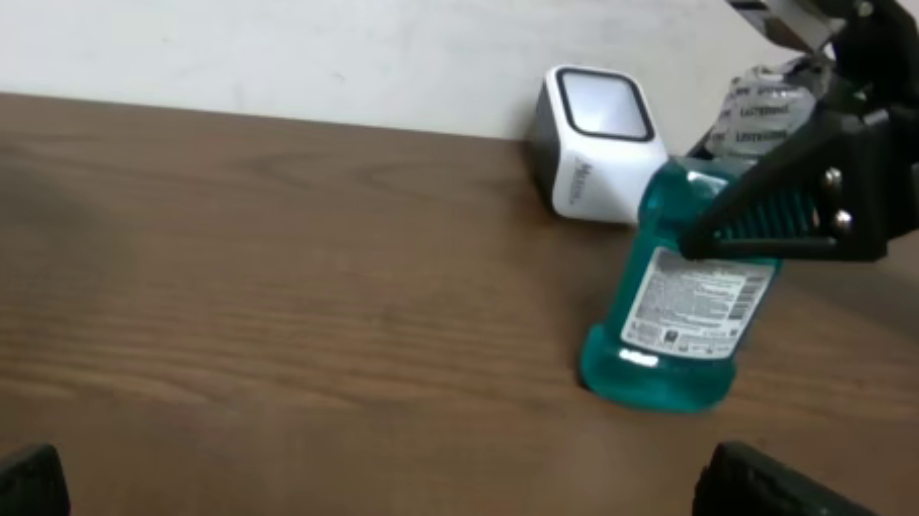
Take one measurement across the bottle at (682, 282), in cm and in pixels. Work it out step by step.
Real size: about 6.5 cm
Endpoints: (628, 261), (754, 310)
Apparent size = sqrt((754 - 628)^2 + (310 - 261)^2) = 135 px
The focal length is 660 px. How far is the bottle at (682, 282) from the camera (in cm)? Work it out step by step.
Distance from the camera = focal length * real size / apparent size = 660 * 6.5 / 135 = 31.8 cm
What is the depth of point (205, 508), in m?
0.272
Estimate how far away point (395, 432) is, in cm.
31.9
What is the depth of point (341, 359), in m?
0.355
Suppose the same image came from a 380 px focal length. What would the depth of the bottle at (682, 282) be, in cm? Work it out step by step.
Distance from the camera = focal length * real size / apparent size = 380 * 6.5 / 135 = 18.3 cm
